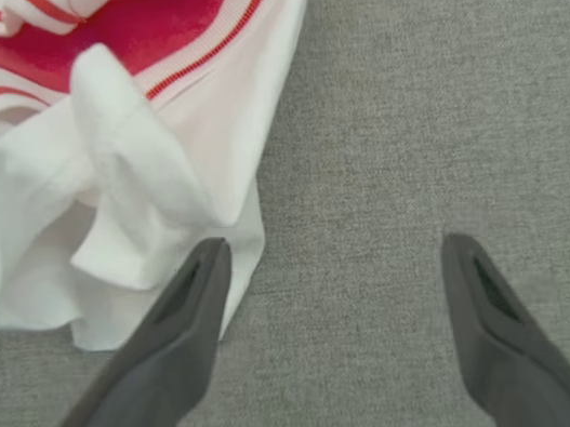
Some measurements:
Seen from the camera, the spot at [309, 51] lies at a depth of 16 cm.
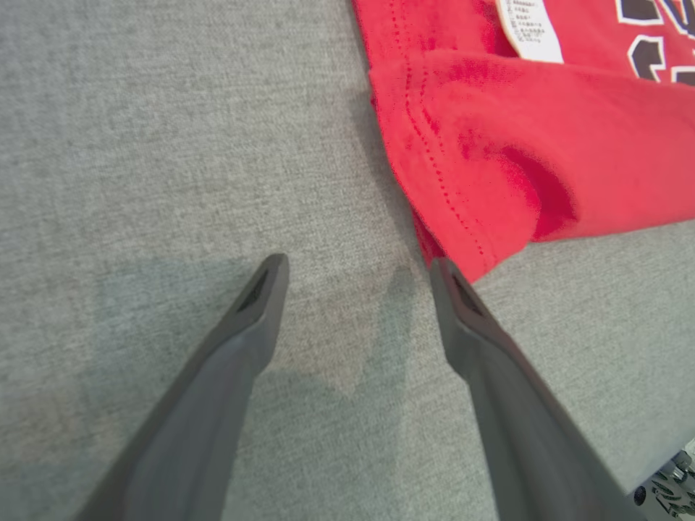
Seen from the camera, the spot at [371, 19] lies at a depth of 11 cm.
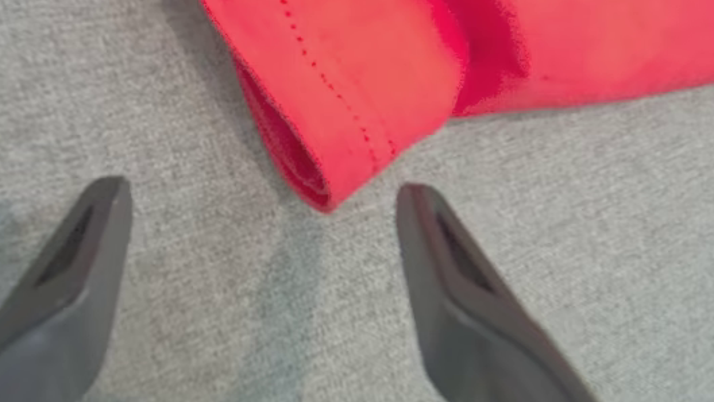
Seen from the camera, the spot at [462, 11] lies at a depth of 13 cm.
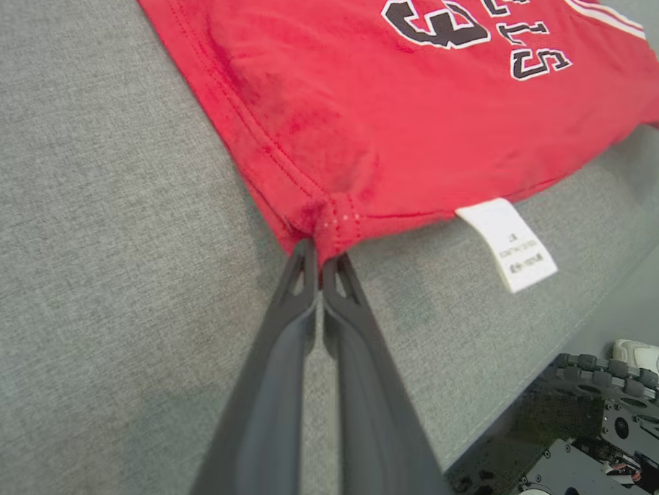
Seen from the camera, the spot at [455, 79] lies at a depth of 22 cm.
